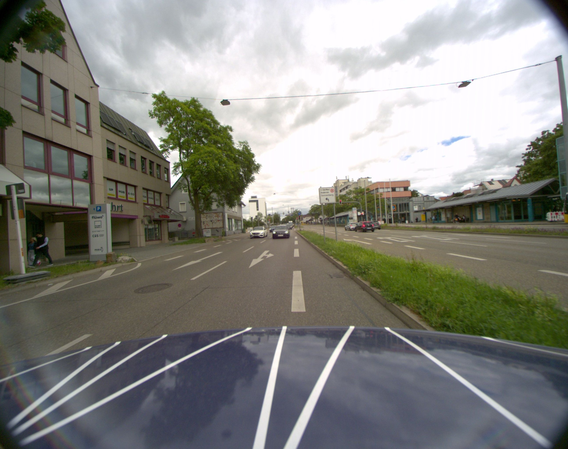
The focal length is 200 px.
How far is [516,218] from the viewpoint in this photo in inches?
990

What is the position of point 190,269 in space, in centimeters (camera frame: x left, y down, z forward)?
(383, 174, 807)

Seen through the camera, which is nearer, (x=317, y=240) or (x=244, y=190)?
(x=317, y=240)

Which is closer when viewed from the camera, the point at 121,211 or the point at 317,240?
the point at 317,240

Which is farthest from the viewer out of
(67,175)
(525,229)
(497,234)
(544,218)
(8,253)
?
(544,218)

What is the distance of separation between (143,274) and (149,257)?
213 inches

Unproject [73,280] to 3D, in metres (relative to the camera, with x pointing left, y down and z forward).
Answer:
(7.22, 1.85, 6.81)

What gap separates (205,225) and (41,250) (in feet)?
73.0

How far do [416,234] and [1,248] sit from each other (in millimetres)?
25128

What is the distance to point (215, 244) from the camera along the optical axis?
1993 centimetres

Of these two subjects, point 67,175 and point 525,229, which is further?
point 525,229

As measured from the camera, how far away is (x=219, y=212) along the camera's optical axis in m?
32.3

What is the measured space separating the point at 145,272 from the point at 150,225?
56.2ft

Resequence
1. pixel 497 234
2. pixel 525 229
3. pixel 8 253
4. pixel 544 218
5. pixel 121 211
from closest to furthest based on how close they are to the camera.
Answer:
1. pixel 8 253
2. pixel 525 229
3. pixel 497 234
4. pixel 121 211
5. pixel 544 218

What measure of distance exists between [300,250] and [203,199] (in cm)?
1975

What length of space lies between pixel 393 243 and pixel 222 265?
997cm

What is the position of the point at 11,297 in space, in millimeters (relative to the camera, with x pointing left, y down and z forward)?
(7232, 1860, 5276)

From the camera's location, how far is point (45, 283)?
6.34 meters

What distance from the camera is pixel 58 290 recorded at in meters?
5.89

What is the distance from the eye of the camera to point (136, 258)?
39.5 feet

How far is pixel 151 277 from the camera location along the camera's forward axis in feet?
23.0

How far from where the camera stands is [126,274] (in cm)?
763

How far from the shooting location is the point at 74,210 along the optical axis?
38.0 feet
